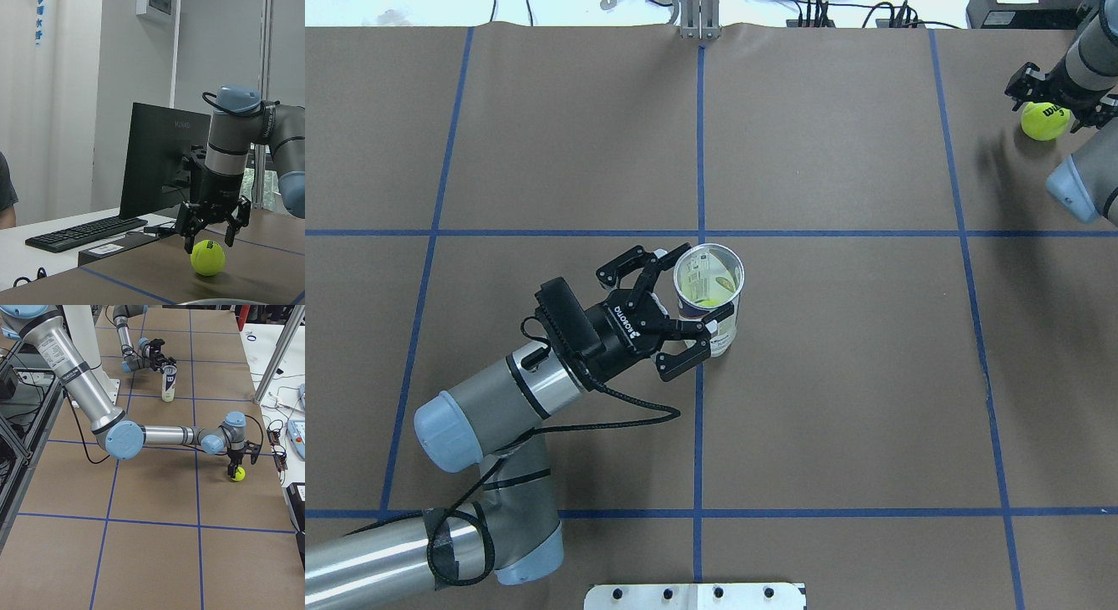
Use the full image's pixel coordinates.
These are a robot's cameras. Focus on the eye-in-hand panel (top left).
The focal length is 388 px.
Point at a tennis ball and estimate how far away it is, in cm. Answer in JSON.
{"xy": [208, 257], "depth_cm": 74.3}
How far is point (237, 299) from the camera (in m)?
0.62
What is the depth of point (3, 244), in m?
1.18
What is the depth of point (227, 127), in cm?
64.3
